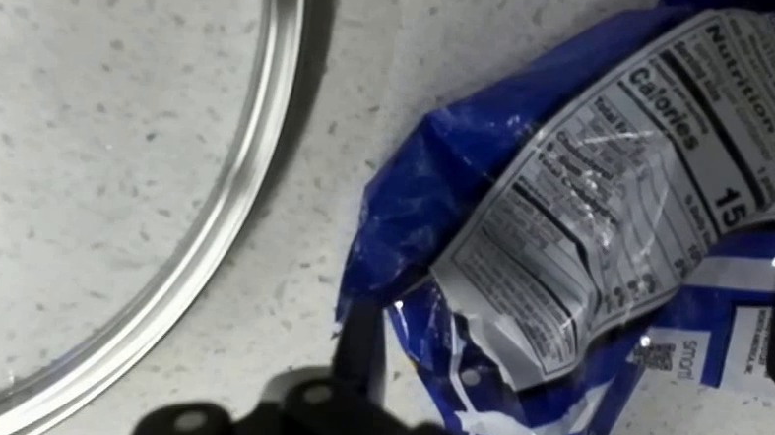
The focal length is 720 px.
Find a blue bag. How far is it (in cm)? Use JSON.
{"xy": [600, 206], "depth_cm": 16.1}
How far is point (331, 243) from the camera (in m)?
0.195
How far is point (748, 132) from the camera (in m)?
0.151
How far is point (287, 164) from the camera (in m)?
0.186
